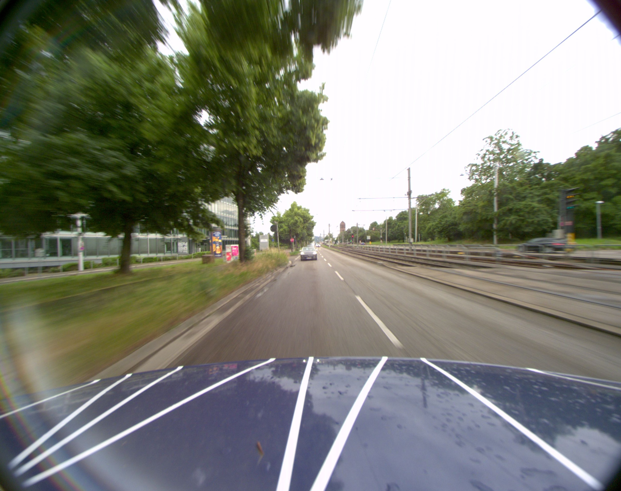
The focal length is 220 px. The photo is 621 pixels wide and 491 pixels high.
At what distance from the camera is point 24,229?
332 inches

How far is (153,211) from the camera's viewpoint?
488 inches

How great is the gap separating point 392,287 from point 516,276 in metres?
5.07

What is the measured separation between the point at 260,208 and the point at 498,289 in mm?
10704

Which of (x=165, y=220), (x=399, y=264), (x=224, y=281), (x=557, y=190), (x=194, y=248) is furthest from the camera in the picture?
(x=194, y=248)

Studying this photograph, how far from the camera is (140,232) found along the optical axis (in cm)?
1319

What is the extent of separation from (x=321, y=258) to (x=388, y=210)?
38.1ft

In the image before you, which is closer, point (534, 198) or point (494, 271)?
point (494, 271)

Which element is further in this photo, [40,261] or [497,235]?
[40,261]

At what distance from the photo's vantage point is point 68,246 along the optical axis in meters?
35.4

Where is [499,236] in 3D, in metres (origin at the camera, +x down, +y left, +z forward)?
(-1.53, -25.05, 29.08)

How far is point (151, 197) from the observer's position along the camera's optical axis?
12.4 m

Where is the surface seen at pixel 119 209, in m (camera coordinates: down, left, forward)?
(-1.95, 9.80, 11.11)

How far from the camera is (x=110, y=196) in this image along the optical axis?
7971mm

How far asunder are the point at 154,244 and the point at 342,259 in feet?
132

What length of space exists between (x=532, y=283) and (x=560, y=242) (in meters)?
7.14

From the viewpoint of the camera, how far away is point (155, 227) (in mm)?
12185

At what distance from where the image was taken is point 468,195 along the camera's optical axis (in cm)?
3998

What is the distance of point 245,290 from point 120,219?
9.26 m

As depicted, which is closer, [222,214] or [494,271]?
[494,271]

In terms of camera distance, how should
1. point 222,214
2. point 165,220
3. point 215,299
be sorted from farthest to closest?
point 222,214
point 165,220
point 215,299

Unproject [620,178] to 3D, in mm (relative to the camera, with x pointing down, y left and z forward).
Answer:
(-8479, -38139, 26901)

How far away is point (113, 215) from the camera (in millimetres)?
10640
